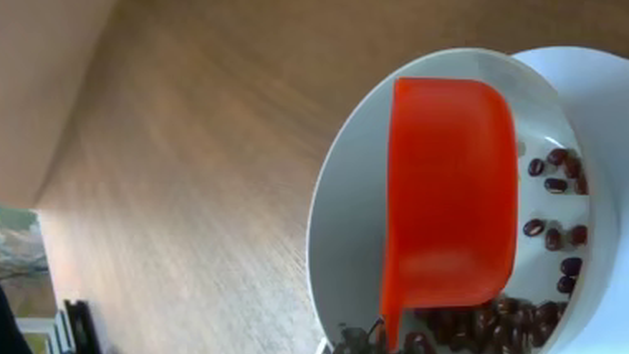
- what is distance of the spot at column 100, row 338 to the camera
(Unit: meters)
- ~0.609 meters.
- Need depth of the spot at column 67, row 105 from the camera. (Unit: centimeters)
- ~92.2 centimeters.
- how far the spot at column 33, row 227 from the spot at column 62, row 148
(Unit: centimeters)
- ~188.4 centimeters.
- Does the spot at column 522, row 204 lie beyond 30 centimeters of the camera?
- No.
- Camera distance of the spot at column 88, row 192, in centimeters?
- ~75.1 centimeters.
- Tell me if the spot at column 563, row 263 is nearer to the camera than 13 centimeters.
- No.
